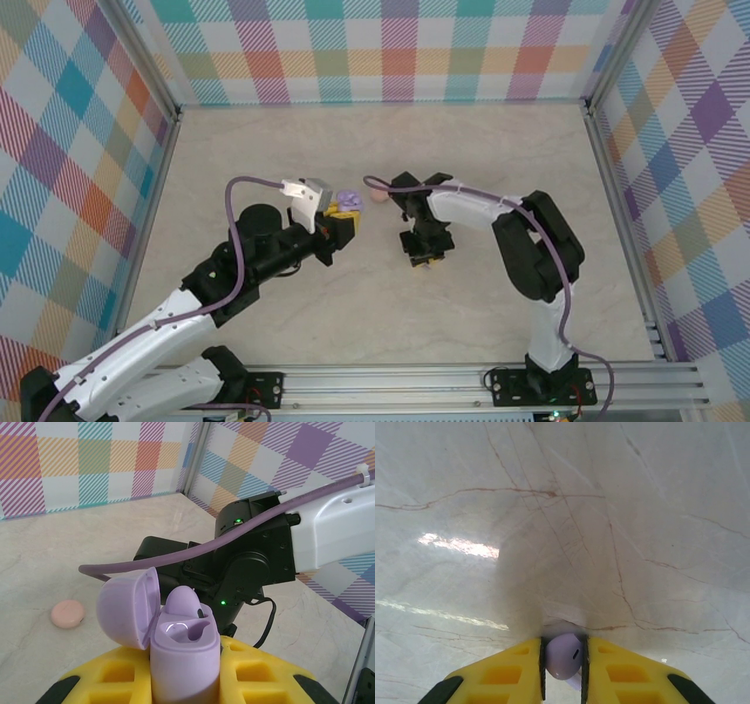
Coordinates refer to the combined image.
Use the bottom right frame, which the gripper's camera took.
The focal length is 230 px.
Prompt: Who's farther from the camera here, the purple earbud at pixel <563, 656> or point <520, 692>?
Response: purple earbud at pixel <563, 656>

Prompt: point <557, 475> vs point <407, 682>, which is further away
Response: point <407, 682>

Prompt: Checking: how far is point <411, 654> from my camera right now (centimeters)?
Response: 9.8

